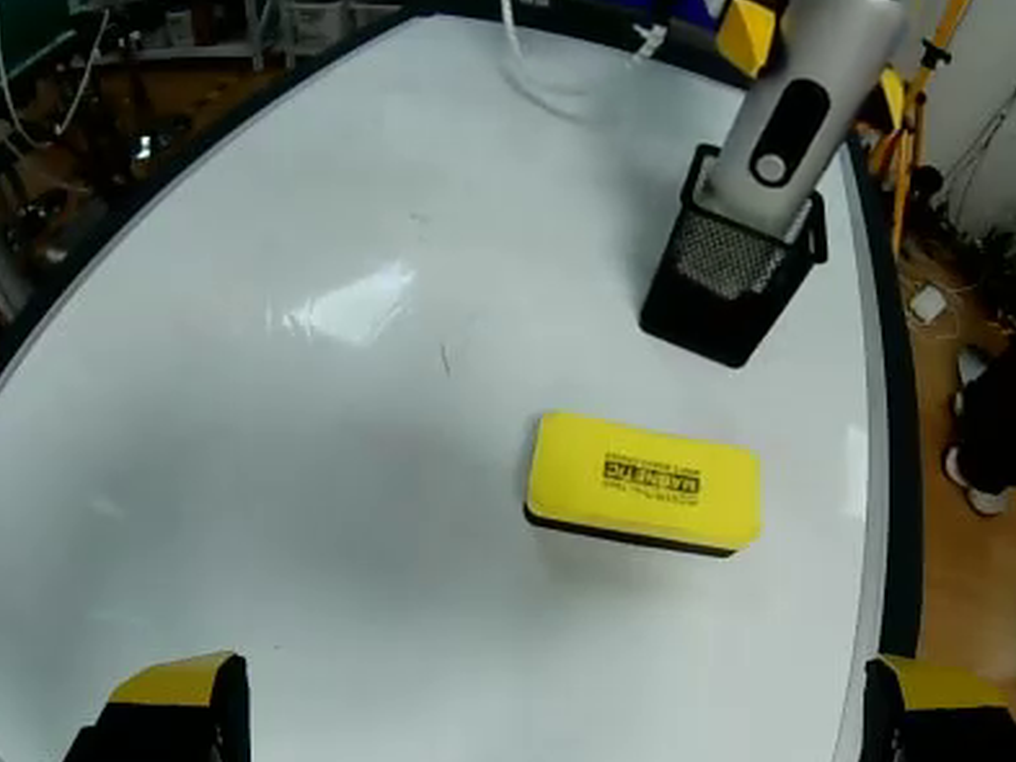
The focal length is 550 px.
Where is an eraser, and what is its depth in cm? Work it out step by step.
Pixel: (645, 481)
Edge pixels: (636, 540), (655, 433)
Apparent size = √((655 − 636)² + (540 − 433)²) = 109 px
Actual size ≈ 5.1 cm
Depth = focal length × actual size / apparent size = 550 × 5.1 / 109 = 25.7 cm
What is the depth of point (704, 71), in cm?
58.0
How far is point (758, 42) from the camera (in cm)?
17.0
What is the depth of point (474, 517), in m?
0.251
